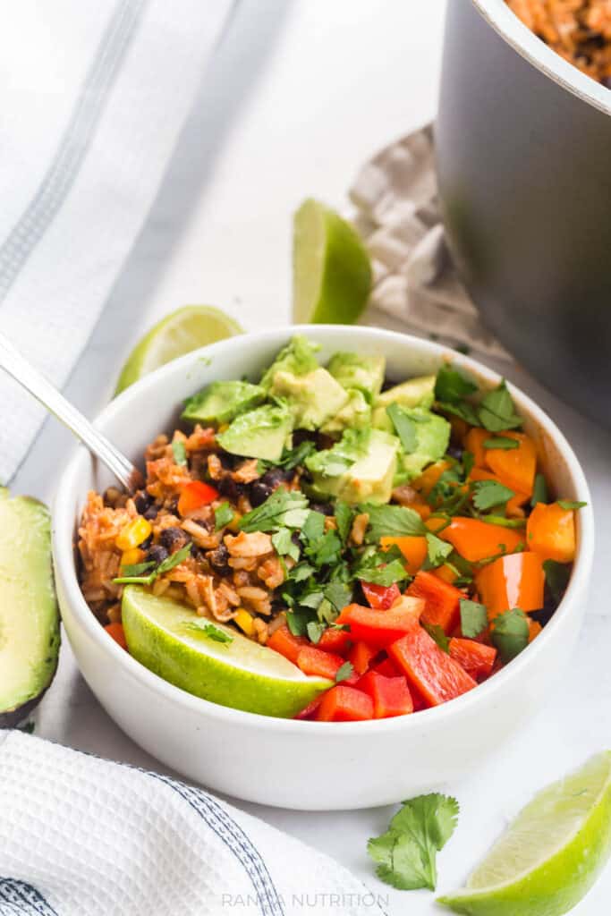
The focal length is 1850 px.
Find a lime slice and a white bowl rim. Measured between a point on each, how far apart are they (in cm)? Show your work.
Lime slice: pixel (212, 658), depth ≈ 49.8 cm
White bowl rim: pixel (294, 724), depth ≈ 49.0 cm
Offset in the image plane ≈ 2.8 cm
Depth offset = 49.8 − 49.0 = 0.8 cm
Total distance = √(offset in the image plane² + depth offset²) = √(2.8² + 0.8²) = 2.9 cm
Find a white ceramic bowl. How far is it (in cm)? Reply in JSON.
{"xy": [299, 742], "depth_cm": 49.1}
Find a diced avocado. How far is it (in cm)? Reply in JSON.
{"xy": [357, 467], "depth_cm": 54.4}
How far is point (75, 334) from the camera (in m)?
0.640
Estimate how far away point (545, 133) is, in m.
0.516
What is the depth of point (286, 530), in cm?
53.1
